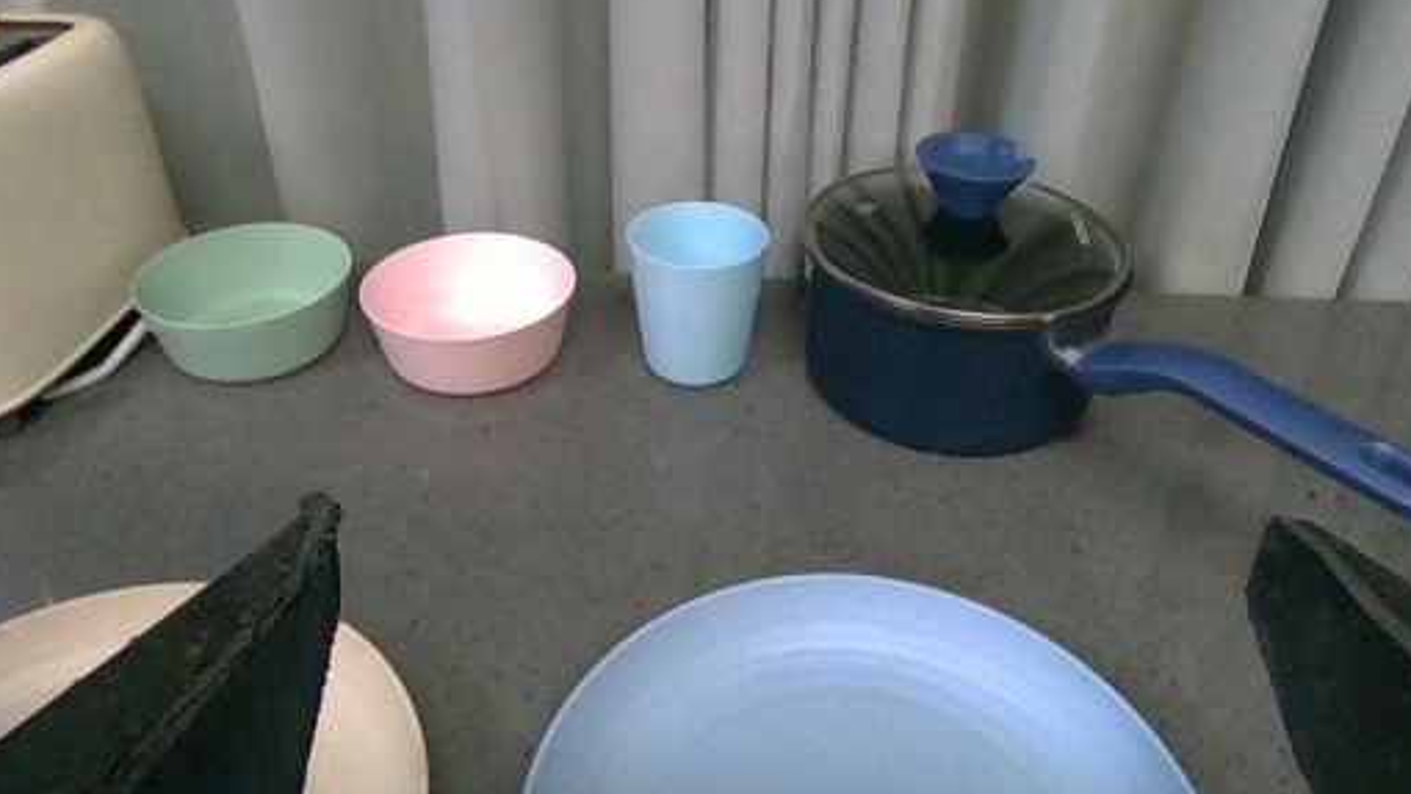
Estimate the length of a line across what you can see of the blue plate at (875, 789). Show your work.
Real size: about 21.7 cm
Edges: (535, 762), (1174, 762)
Apparent size = 1174 - 535 = 639 px
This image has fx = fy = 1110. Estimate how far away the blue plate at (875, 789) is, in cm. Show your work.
Distance from the camera = focal length * real size / apparent size = 1110 * 21.7 / 639 = 37.7 cm
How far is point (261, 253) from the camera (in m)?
0.66
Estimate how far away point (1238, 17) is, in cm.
61.6
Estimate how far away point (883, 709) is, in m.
0.41
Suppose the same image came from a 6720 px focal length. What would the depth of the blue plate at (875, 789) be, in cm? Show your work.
Distance from the camera = focal length * real size / apparent size = 6720 * 21.7 / 639 = 228.2 cm
